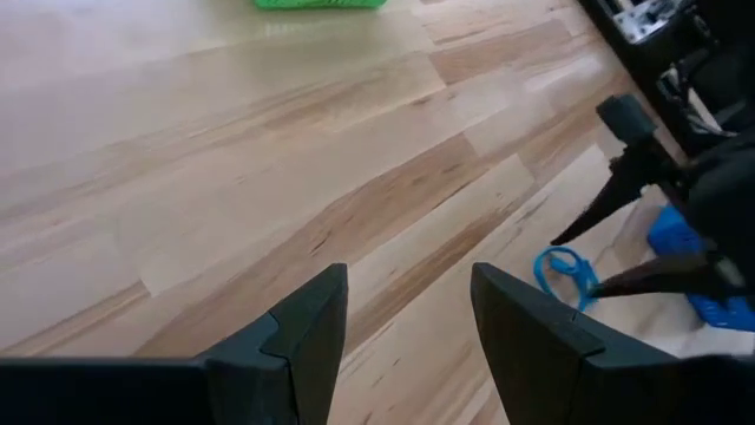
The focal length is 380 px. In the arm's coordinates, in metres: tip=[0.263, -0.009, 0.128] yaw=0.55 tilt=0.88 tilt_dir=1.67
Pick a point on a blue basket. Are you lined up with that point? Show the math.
Blue basket: pixel (673, 236)
Spot straight below the gripper: (286, 335)
Offset right in the picture ≈ 0.403 m
Offset up in the picture ≈ 0.119 m
Picture right, in the arm's axes = (cos(yaw), sin(yaw)) = (cos(0.55), sin(0.55)) = (0.853, 0.523)
Picture up, in the arm's axes = (-sin(yaw), cos(yaw)) = (-0.523, 0.853)
Move = offset right * picture right + offset up * picture up = 0.403 * (0.853, 0.523) + 0.119 * (-0.523, 0.853) = (0.282, 0.312) m
New position = tip + move = (0.263, -0.009) + (0.282, 0.312) = (0.545, 0.303) m
Distance to move = sqrt(0.282^2 + 0.312^2) = 0.421 m
Lined up (within 0.02 m)? 0.421 >= 0.02, so no
